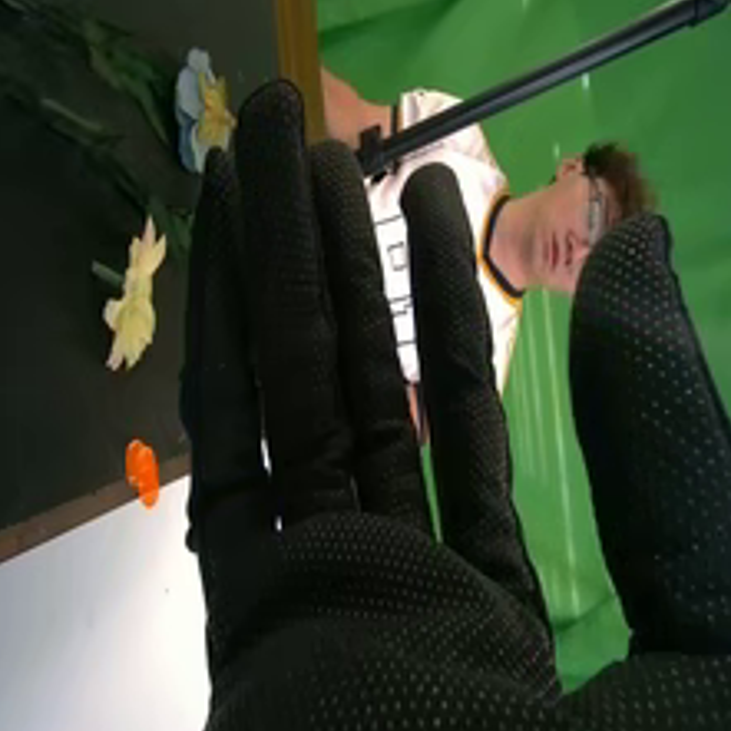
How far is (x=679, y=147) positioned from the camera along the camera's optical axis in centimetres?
129.5

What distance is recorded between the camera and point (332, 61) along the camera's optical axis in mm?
1578

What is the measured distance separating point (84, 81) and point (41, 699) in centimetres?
15.7

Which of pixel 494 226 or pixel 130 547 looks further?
pixel 494 226

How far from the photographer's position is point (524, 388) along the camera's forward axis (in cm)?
131.6

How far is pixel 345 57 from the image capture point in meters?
1.575

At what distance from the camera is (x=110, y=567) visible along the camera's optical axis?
177 millimetres

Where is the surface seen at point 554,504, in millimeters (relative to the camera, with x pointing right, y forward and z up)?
(651, 1281, -269)

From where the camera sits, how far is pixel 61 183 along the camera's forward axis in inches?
6.65

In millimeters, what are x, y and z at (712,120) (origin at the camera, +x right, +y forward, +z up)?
(1200, 1273, 476)

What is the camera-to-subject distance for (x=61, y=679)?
0.505 ft

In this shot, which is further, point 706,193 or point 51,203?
point 706,193

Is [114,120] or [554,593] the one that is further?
[554,593]

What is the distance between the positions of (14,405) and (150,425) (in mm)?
63

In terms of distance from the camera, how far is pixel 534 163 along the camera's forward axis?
4.561 ft

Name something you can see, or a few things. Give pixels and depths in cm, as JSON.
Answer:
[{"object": "pale yellow flower", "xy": [137, 296], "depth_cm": 18.6}, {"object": "blue-and-yellow flower", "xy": [196, 110], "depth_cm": 23.8}]

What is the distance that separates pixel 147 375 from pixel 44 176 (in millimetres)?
68
